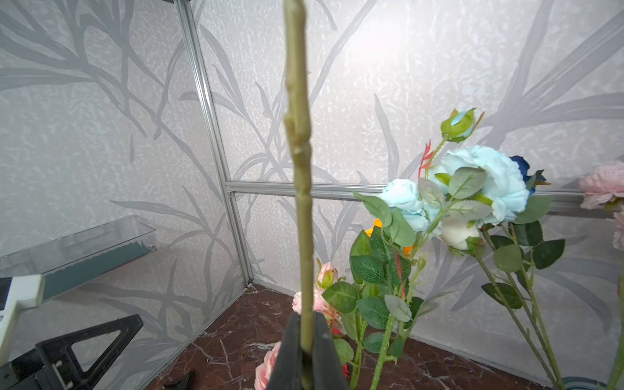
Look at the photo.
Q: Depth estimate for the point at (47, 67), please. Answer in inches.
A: 18.6 in
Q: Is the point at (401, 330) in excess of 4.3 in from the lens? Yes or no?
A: yes
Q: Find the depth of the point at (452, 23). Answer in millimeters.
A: 391 mm
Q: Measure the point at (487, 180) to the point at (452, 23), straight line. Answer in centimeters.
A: 36.0 cm
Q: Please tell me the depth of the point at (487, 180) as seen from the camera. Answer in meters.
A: 0.188 m
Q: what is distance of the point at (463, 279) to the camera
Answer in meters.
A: 0.515 m
